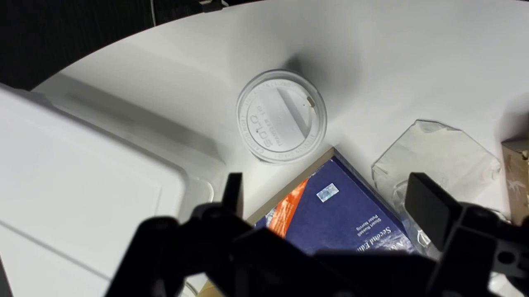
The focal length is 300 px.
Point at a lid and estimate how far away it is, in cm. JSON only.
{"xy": [282, 111], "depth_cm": 27.8}
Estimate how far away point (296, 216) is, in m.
0.376
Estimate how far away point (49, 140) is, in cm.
34.8
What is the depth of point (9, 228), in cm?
39.7
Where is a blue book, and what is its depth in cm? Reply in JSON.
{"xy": [331, 215], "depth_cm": 36.5}
